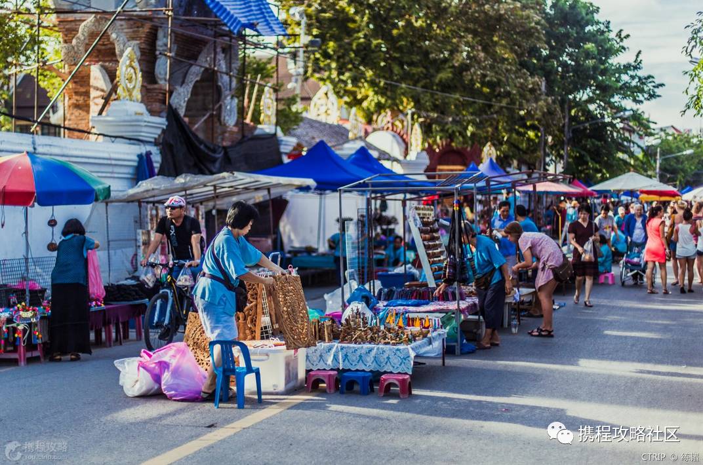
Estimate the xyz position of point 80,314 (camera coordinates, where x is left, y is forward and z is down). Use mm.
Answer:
(3259, 11211, 984)

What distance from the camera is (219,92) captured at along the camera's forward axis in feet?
81.1

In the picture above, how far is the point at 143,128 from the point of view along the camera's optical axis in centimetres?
1858

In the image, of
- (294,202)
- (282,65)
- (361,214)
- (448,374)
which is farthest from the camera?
(282,65)

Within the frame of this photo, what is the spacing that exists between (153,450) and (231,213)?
2.34 metres

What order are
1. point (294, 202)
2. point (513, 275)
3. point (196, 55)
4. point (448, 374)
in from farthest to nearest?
point (294, 202) → point (196, 55) → point (513, 275) → point (448, 374)

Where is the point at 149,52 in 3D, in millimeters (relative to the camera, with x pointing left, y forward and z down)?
(4817, 22156, -4302)

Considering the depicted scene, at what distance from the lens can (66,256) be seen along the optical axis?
11164mm

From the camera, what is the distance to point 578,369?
406 inches

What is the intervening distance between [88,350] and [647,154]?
136 ft

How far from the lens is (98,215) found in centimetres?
1691

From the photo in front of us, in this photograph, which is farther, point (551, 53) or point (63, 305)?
point (551, 53)

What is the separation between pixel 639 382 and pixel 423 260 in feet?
14.5

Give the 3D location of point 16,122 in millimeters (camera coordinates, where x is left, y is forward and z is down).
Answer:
(12648, 35156, -4175)

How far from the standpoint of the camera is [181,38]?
901 inches

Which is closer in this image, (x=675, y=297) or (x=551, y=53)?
(x=675, y=297)

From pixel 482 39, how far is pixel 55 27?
1683cm

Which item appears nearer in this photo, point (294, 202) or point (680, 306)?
point (680, 306)

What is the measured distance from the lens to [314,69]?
33281 mm

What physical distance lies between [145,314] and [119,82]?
8800 mm

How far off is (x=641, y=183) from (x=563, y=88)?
49.7ft

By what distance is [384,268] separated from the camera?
1958 cm

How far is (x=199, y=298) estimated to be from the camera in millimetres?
8266
